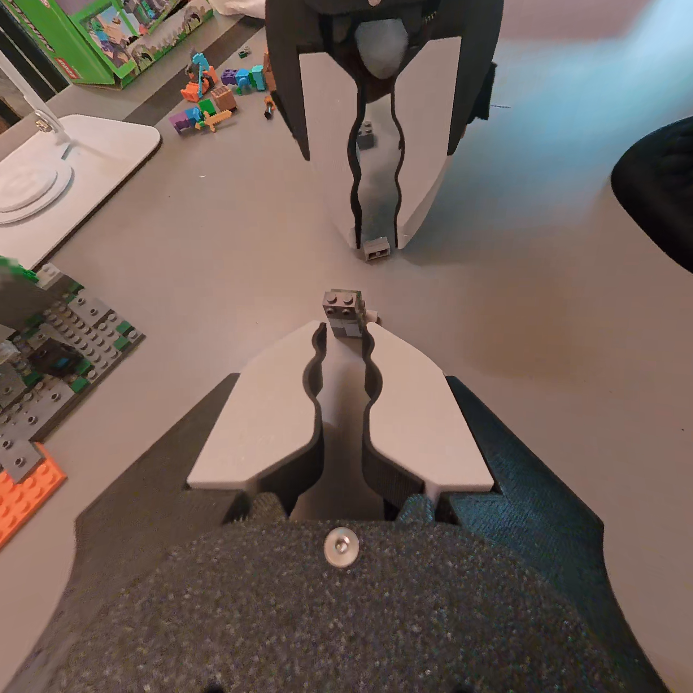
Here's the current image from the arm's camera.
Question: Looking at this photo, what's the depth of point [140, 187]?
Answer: In camera coordinates, point [140, 187] has a depth of 25.9 centimeters.

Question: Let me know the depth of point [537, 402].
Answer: Point [537, 402] sits 14.2 centimeters from the camera.

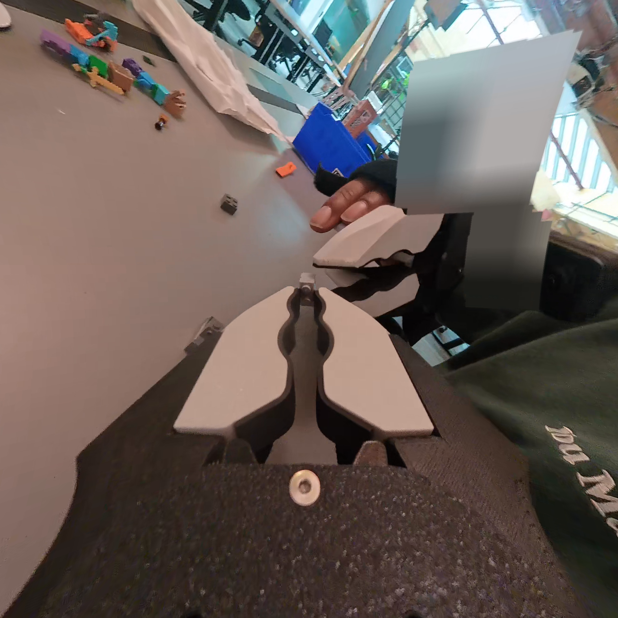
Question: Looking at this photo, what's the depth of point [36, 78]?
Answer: In camera coordinates, point [36, 78] has a depth of 20.3 centimeters.

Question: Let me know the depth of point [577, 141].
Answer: Point [577, 141] sits 438.5 centimeters from the camera.

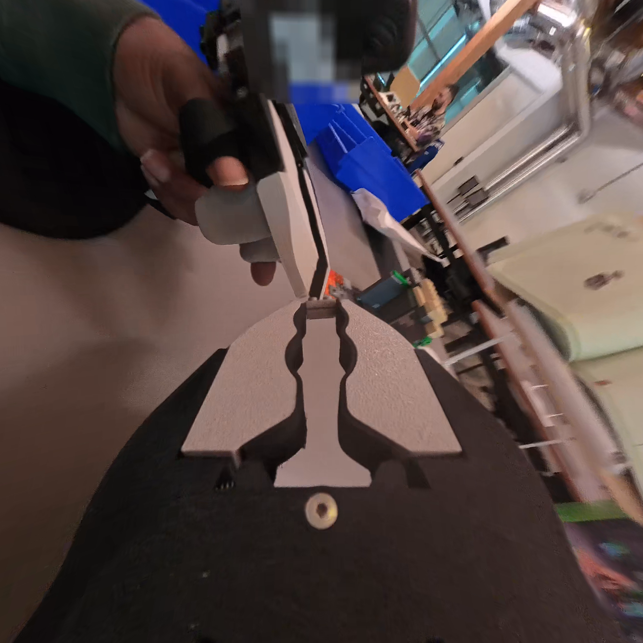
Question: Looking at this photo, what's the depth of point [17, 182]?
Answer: In camera coordinates, point [17, 182] has a depth of 14.9 centimeters.

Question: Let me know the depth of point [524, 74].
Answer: Point [524, 74] sits 415.1 centimeters from the camera.

